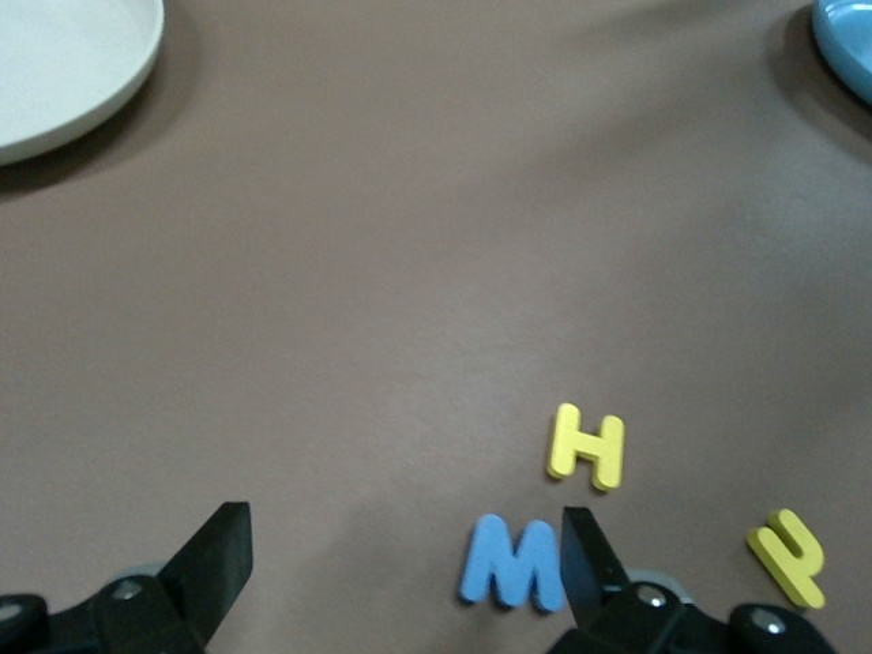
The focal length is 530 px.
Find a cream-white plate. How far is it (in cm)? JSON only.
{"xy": [76, 57], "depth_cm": 28.7}
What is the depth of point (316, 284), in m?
0.249
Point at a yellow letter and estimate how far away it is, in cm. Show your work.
Pixel: (570, 443)
Opposite edges: (553, 438), (622, 456)
Apparent span = sqrt((622 - 553)**2 + (456 - 438)**2) = 71 px
Physical span ~ 3.1 cm
Distance = focal length * physical span / apparent span = 530 * 3.1 / 71 = 23.1 cm
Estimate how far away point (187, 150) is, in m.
0.273
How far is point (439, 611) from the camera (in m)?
0.194
